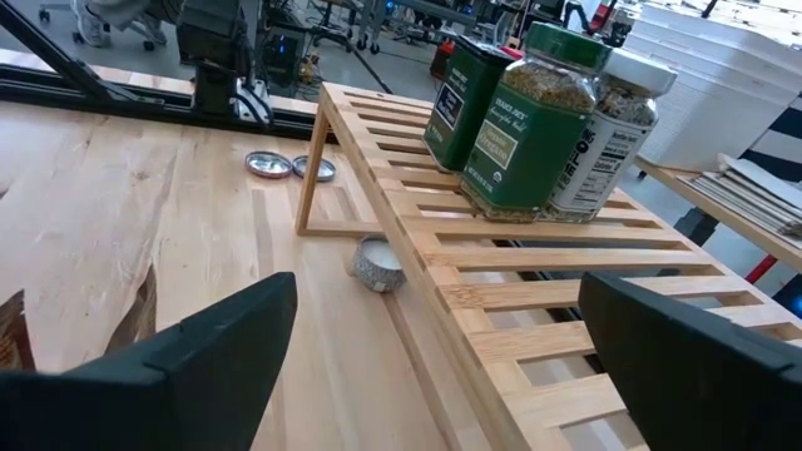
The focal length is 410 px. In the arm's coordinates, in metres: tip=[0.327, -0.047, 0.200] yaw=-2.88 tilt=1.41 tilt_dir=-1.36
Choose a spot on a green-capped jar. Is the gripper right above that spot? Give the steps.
Green-capped jar: pixel (539, 107)
Going straight down, the gripper lands: below the picture
Error right in the picture ≈ 0.054 m
Error up in the picture ≈ 0.128 m
Picture right, in the arm's axes = (cos(yaw), sin(yaw)) = (cos(-2.88), sin(-2.88)) = (-0.966, -0.259)
Picture up, in the arm's axes = (-sin(yaw), cos(yaw)) = (0.259, -0.966)
Move = error right · picture right + error up · picture up = 0.054 · (-0.966, -0.259) + 0.128 · (0.259, -0.966) = (-0.019, -0.138) m
Target = tip + move = (0.327, -0.047) + (-0.019, -0.138) = (0.308, -0.185) m
Length of the move = √((-0.019)² + (-0.138)²) = 0.139 m
Lined up (within 0.02 m)? 0.139 ≥ 0.02, so no
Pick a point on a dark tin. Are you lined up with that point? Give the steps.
Dark tin: pixel (470, 82)
Going straight down, the gripper lands: below the picture
Error right in the picture ≈ 0.028 m
Error up in the picture ≈ 0.191 m
Picture right, in the arm's axes = (cos(yaw), sin(yaw)) = (cos(-2.88), sin(-2.88)) = (-0.966, -0.259)
Picture up, in the arm's axes = (-sin(yaw), cos(yaw)) = (0.259, -0.966)
Move = error right · picture right + error up · picture up = 0.028 · (-0.966, -0.259) + 0.191 · (0.259, -0.966) = (0.022, -0.192) m
Target = tip + move = (0.327, -0.047) + (0.022, -0.192) = (0.349, -0.239) m
Length of the move = √(0.022² + (-0.192)²) = 0.193 m
Lined up (within 0.02 m)? 0.193 ≥ 0.02, so no
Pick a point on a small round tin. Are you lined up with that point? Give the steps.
Small round tin: pixel (377, 262)
Going straight down, the gripper lands: below the picture
Error right in the picture ≈ 0.014 m
Error up in the picture ≈ 0.248 m
Picture right, in the arm's axes = (cos(yaw), sin(yaw)) = (cos(-2.88), sin(-2.88)) = (-0.966, -0.259)
Picture up, in the arm's axes = (-sin(yaw), cos(yaw)) = (0.259, -0.966)
Move = error right · picture right + error up · picture up = 0.014 · (-0.966, -0.259) + 0.248 · (0.259, -0.966) = (0.051, -0.243) m
Target = tip + move = (0.327, -0.047) + (0.051, -0.243) = (0.378, -0.290) m
Length of the move = √(0.051² + (-0.243)²) = 0.248 m
Lined up (within 0.02 m)? 0.248 ≥ 0.02, so no
